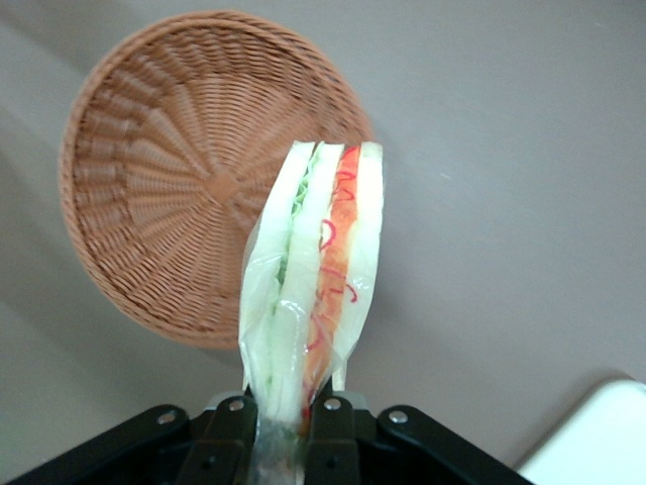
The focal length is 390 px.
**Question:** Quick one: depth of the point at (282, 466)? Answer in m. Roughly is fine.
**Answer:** 0.11 m

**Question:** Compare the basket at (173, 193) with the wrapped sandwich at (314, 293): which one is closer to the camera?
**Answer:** The wrapped sandwich

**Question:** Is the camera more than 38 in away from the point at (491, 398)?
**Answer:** No

